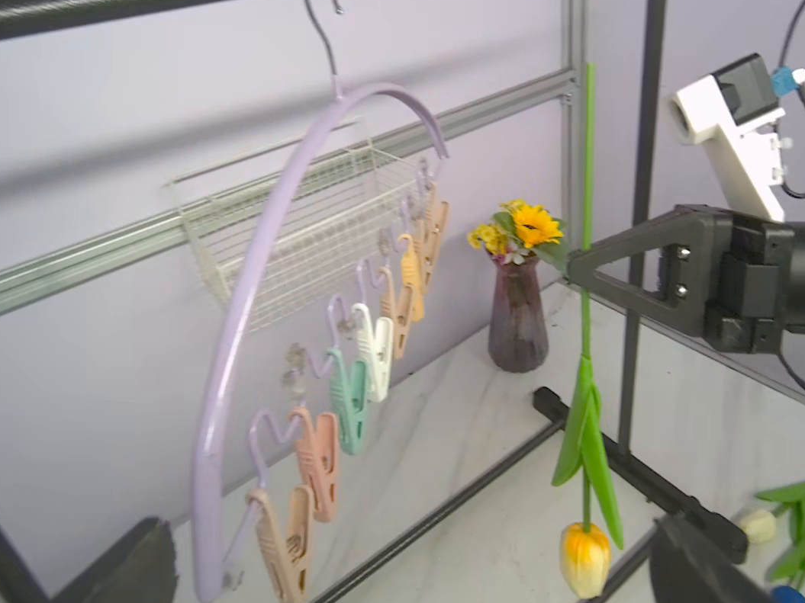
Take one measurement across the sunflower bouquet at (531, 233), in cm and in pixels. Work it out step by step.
Physical size ≈ 12.3 cm
Edge pixels: (476, 228), (563, 236)
Size in the image = √((563 − 476)² + (236 − 228)²) = 87 px
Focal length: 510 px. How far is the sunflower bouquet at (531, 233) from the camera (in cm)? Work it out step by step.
Distance from the camera = focal length × physical size / size in the image = 510 × 12.3 / 87 = 72.1 cm
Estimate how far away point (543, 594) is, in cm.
57.7
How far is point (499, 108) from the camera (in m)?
0.842
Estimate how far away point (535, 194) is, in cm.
99.2
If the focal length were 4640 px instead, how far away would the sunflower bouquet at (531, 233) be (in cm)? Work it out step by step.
Distance from the camera = focal length × physical size / size in the image = 4640 × 12.3 / 87 = 656.0 cm
